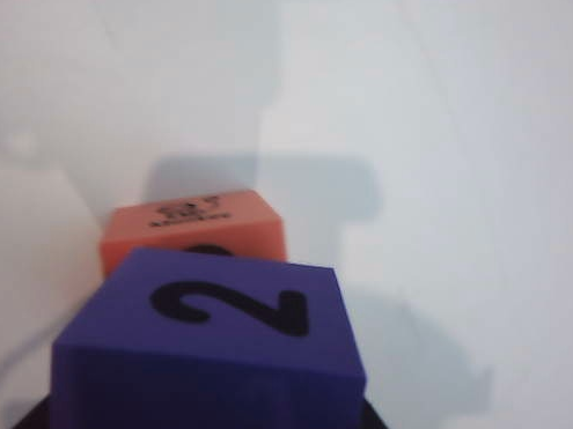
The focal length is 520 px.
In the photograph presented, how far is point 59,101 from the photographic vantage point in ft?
0.564

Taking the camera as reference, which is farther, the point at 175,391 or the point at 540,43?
the point at 540,43

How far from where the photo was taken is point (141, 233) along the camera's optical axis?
0.146 metres

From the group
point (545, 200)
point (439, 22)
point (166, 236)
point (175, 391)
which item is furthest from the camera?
point (545, 200)

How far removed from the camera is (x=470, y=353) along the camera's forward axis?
0.737ft

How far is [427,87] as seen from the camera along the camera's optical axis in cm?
19.7

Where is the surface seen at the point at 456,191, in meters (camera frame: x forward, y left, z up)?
(0.209, -0.066, 0.009)

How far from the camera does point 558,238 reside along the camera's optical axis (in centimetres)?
22.2

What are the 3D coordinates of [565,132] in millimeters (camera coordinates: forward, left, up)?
(213, -109, 32)

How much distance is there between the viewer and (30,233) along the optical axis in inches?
7.04

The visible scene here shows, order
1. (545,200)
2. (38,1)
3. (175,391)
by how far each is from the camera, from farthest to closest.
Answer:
(545,200) > (38,1) > (175,391)

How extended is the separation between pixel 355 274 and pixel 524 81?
0.098m

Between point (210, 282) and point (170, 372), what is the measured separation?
1.25 inches

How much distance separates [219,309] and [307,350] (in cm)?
2.0

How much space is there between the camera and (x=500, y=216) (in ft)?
0.705

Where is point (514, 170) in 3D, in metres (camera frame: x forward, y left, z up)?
(0.212, -0.089, 0.017)

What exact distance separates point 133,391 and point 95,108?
4.65 inches

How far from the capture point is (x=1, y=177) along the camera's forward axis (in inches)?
6.82

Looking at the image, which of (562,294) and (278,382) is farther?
(562,294)

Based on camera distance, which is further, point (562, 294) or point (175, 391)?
point (562, 294)

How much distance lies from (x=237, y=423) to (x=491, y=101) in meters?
0.164

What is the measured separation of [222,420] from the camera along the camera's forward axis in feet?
0.283

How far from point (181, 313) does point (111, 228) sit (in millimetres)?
68
